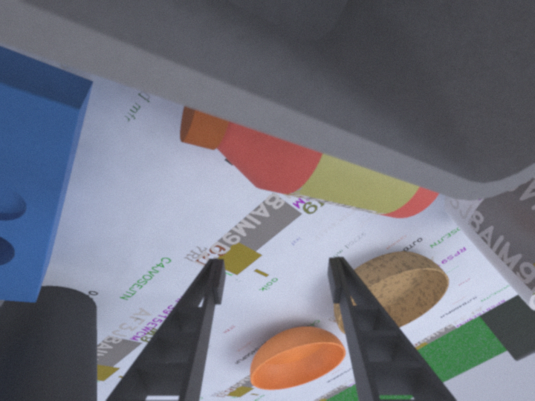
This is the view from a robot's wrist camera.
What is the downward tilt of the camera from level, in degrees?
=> around 47 deg
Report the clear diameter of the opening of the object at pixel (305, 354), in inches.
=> around 4 inches
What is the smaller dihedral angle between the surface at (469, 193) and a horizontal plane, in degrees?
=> around 0 deg
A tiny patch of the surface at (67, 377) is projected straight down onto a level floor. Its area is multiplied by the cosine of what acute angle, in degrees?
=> around 82 deg
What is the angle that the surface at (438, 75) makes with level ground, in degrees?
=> around 90 deg
